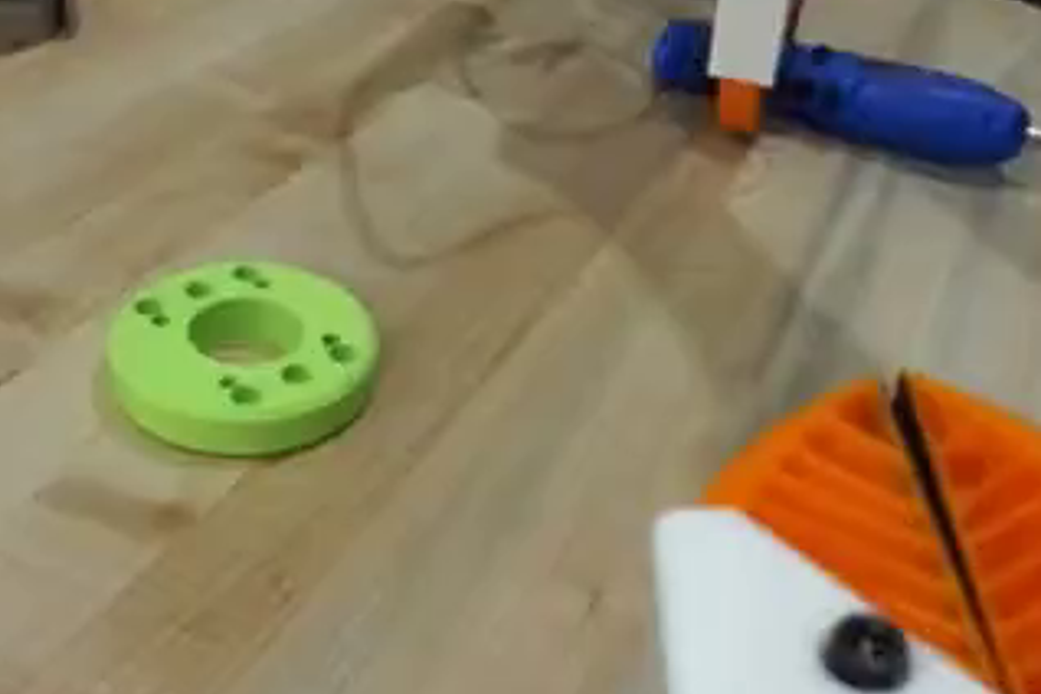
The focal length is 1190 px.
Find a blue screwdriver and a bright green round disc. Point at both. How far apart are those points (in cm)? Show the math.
Blue screwdriver: at (924, 112), depth ~ 62.5 cm
Bright green round disc: at (240, 342), depth ~ 42.3 cm
Gap across the image ~ 32.1 cm
Depth gap = 62.5 - 42.3 = 20.2 cm
Distance = sqrt(gap across the image**2 + depth gap**2) = sqrt(32.1**2 + 20.2**2) = 37.9 cm
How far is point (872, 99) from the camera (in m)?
0.629
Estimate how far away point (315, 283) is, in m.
0.433
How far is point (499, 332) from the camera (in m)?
0.463
